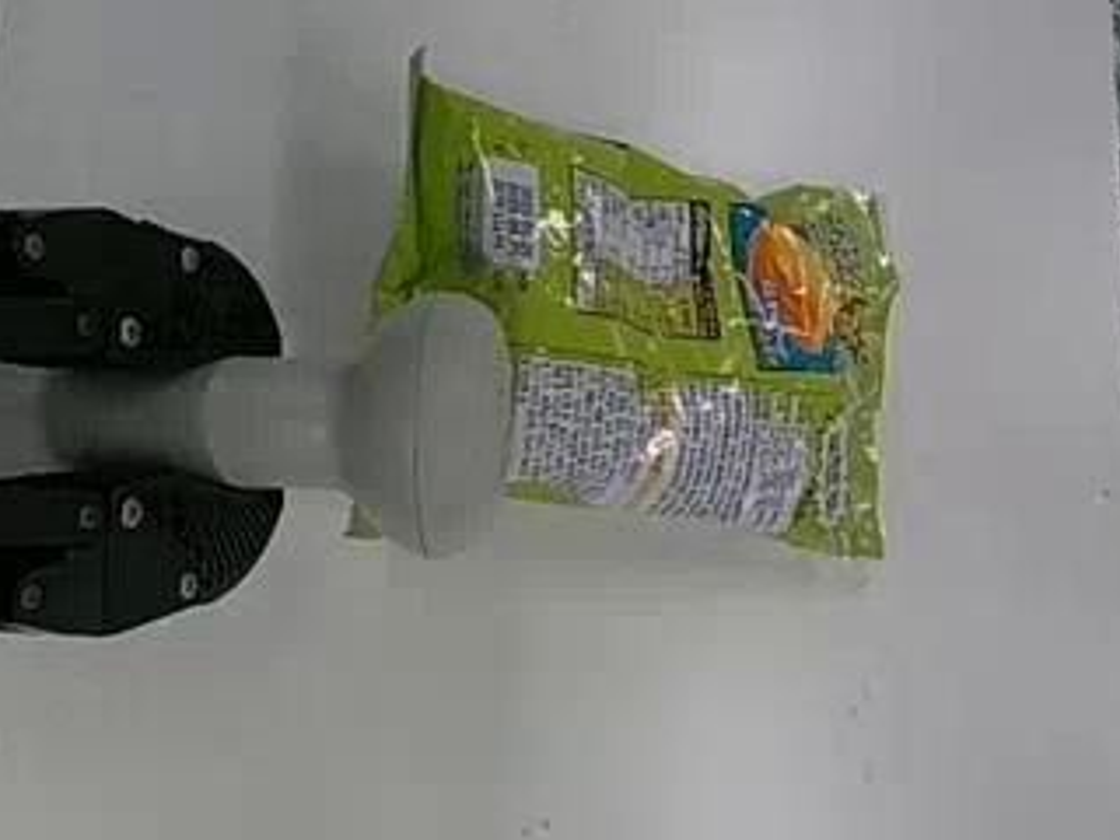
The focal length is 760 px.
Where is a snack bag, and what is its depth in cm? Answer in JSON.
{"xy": [691, 299], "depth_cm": 29.1}
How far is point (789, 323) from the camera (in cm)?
30.4
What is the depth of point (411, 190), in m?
0.270
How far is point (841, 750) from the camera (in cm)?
35.0
